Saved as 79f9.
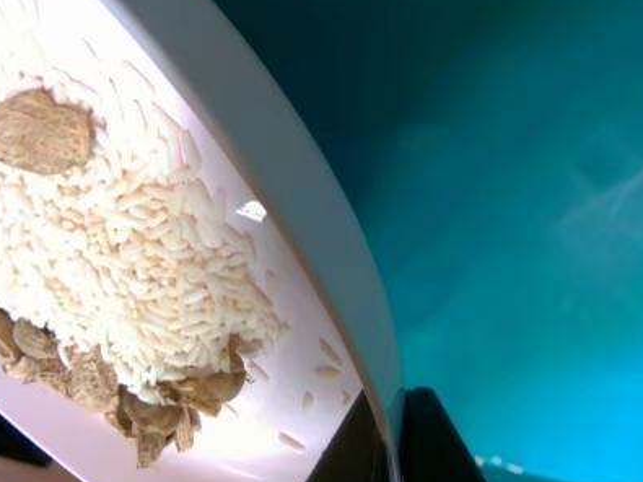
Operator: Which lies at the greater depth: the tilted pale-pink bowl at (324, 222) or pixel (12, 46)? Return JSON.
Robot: {"result": "pixel (12, 46)"}
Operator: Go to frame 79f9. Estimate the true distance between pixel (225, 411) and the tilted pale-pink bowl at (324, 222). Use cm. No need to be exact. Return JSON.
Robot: {"result_cm": 8}
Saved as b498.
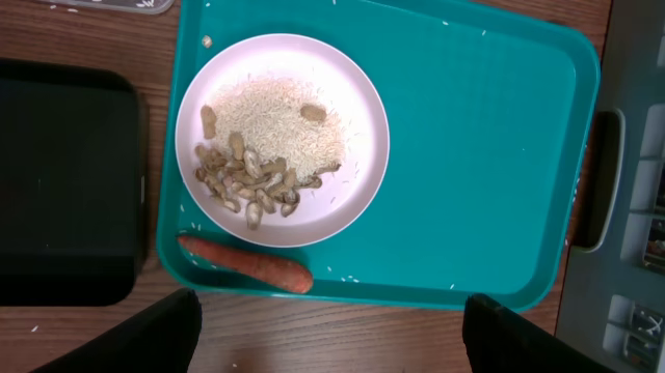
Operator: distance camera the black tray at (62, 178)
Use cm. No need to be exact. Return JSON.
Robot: {"result_cm": 29}
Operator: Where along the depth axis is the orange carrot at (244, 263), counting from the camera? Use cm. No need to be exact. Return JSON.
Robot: {"result_cm": 30}
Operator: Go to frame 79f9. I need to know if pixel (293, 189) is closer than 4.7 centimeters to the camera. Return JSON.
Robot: {"result": false}
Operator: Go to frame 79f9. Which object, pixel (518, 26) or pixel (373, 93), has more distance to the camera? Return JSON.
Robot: {"result": "pixel (373, 93)"}
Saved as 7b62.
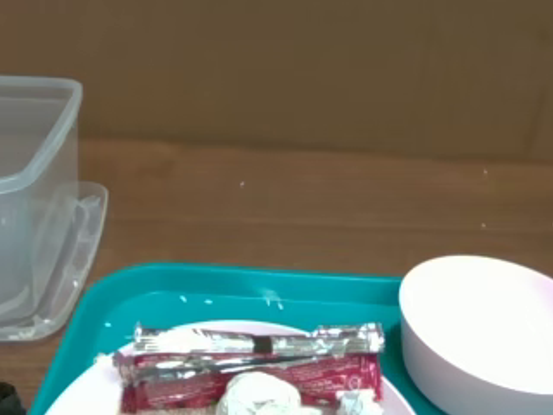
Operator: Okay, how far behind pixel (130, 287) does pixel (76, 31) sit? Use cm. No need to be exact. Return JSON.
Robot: {"result_cm": 19}
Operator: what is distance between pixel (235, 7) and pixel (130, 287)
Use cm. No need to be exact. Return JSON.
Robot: {"result_cm": 31}
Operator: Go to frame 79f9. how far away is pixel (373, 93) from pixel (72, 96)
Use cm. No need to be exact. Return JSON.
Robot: {"result_cm": 6}
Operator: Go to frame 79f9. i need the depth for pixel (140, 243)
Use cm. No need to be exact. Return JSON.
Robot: {"result_cm": 10}
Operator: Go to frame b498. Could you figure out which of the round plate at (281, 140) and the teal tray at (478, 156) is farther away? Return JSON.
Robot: {"result": "teal tray"}
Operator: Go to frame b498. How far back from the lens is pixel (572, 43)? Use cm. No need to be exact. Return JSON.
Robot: {"result_cm": 35}
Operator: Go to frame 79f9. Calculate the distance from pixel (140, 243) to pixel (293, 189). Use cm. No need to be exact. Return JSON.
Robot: {"result_cm": 5}
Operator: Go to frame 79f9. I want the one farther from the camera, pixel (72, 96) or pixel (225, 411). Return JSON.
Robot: {"result": "pixel (225, 411)"}
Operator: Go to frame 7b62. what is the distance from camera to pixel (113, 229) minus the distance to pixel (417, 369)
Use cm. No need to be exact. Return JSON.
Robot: {"result_cm": 15}
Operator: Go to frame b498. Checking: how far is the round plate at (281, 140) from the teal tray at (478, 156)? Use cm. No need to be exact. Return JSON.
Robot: {"result_cm": 20}
